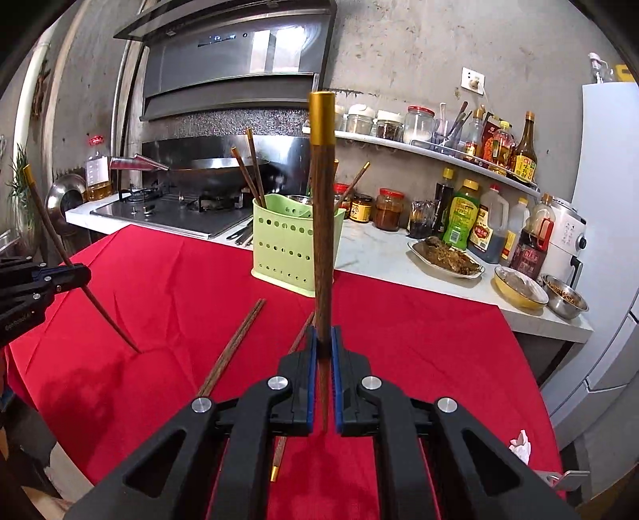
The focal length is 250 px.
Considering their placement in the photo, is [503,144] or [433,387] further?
[503,144]

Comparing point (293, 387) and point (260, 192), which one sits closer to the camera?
point (293, 387)

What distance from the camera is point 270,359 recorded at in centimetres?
27.5

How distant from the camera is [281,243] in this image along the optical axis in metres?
0.378

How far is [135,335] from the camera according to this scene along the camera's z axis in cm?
25.5

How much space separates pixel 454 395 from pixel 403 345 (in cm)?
10.4

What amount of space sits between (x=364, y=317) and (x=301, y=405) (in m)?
0.312

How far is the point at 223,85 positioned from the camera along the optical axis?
683 millimetres

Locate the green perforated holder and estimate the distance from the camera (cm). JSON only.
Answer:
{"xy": [292, 248], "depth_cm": 37.4}

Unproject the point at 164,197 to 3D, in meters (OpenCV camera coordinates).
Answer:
(-0.631, -0.304, 0.805)

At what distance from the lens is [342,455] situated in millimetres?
182

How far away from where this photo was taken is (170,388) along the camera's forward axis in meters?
0.208

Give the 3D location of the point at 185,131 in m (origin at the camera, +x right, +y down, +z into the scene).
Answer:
(-0.605, -0.630, 0.830)

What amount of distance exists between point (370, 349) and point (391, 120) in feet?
2.088

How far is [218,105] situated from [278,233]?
0.754m

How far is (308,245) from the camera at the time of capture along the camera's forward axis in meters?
0.361

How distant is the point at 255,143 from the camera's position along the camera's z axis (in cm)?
81.3

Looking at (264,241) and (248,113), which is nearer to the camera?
(264,241)

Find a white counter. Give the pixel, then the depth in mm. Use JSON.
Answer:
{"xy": [383, 256], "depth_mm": 592}
